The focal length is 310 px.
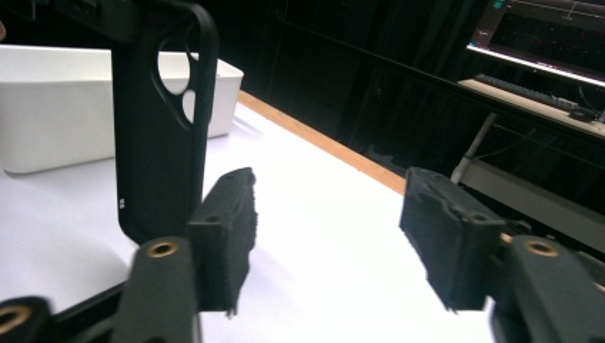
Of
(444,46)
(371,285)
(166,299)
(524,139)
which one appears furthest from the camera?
(444,46)

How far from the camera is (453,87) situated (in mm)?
1009

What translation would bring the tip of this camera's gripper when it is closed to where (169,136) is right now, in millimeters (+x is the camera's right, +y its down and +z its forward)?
(-84, -29, 63)

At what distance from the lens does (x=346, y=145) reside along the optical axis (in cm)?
166.0

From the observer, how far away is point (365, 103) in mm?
1554

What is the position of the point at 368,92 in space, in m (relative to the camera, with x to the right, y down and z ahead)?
(0.334, -0.395, 1.526)

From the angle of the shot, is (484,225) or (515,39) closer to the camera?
(484,225)

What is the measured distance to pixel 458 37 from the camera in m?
1.776

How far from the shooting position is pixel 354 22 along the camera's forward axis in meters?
1.429

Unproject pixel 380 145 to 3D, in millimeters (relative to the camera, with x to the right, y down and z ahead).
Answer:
(551, -190, 2156)

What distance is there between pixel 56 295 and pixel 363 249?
0.262 m

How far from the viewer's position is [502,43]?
1.346 metres

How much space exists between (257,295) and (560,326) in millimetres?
230

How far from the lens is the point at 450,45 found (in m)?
1.813

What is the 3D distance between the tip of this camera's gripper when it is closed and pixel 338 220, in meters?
0.255

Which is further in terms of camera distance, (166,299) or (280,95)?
(280,95)

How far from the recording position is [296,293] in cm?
25.9

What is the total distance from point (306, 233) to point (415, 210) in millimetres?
244

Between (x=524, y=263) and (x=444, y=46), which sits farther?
(x=444, y=46)

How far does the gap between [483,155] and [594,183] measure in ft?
1.607

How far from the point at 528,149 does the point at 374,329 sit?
5.694ft

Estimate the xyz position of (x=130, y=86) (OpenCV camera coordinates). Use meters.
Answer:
(-0.100, -0.051, 0.181)

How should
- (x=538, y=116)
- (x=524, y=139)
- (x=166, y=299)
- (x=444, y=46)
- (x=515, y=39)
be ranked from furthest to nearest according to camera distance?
(x=444, y=46) > (x=524, y=139) > (x=515, y=39) > (x=538, y=116) > (x=166, y=299)

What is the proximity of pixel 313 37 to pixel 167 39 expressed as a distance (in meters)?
1.206

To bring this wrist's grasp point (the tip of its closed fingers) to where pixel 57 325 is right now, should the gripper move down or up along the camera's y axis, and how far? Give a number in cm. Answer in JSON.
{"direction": "down", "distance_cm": 1.9}

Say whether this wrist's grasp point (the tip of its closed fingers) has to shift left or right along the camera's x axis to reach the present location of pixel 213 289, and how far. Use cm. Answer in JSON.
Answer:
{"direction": "left", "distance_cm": 2.9}

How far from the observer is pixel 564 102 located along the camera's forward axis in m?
1.240
